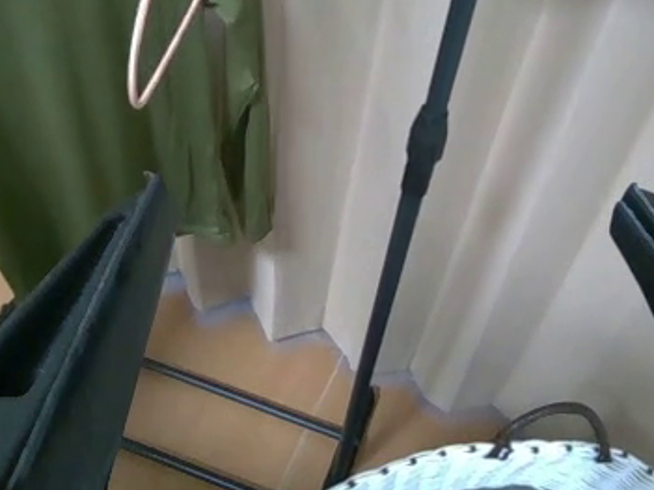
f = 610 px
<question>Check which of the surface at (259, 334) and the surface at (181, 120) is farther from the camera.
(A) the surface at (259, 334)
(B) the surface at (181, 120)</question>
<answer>A</answer>
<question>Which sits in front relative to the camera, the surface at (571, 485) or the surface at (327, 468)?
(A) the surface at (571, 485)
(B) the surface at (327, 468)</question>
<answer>A</answer>
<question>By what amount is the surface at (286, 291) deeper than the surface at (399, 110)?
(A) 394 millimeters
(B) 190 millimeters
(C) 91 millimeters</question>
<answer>A</answer>
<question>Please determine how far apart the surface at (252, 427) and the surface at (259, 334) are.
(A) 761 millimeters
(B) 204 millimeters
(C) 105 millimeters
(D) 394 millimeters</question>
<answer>B</answer>
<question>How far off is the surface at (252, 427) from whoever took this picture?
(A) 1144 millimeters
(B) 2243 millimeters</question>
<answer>A</answer>
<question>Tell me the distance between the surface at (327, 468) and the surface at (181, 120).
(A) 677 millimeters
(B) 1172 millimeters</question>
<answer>A</answer>
